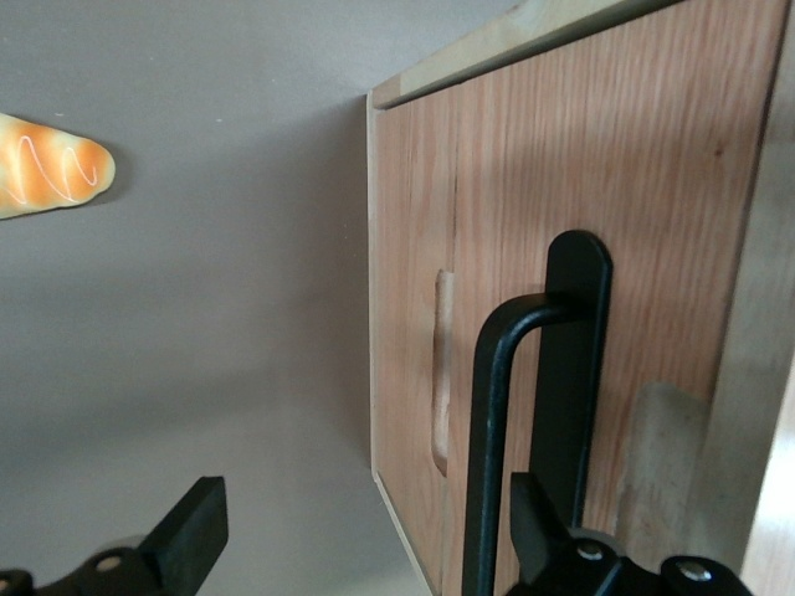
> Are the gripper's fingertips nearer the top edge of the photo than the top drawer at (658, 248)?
No.
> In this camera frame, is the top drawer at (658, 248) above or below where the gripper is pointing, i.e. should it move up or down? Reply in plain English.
Needs to go up.
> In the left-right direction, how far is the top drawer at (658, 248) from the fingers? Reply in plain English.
0.078 m right or so.
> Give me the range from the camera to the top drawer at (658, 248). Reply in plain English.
About 0.123 m from the camera.
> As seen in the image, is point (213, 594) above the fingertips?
No.
